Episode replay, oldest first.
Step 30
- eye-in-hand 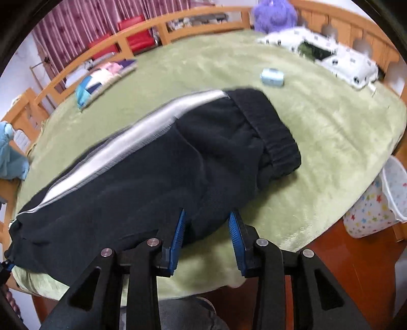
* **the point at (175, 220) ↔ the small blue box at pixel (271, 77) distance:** 38 centimetres.
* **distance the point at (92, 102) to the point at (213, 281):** 77 centimetres.
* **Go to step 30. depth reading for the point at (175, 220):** 10 centimetres.
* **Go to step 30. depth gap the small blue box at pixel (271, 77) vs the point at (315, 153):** 10 centimetres.
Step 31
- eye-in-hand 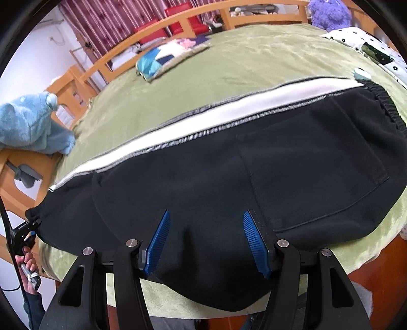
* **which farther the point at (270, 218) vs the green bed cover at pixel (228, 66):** The green bed cover at pixel (228, 66).
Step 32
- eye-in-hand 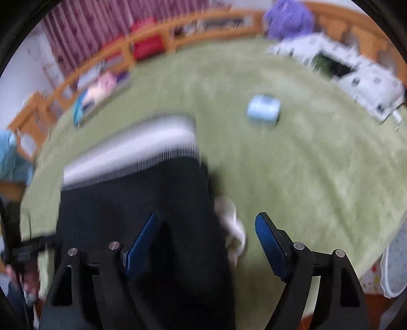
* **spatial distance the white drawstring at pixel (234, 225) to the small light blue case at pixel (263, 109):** 21 centimetres.
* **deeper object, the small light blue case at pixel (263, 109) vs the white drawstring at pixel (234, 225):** The small light blue case.
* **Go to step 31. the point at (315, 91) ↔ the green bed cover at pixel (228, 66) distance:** 30 centimetres.
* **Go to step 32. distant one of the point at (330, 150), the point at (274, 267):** The point at (330, 150).
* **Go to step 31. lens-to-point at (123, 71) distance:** 83 centimetres.
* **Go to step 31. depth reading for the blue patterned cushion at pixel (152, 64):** 49 centimetres.
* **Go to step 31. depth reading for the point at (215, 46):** 56 centimetres.
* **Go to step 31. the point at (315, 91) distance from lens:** 17 centimetres.
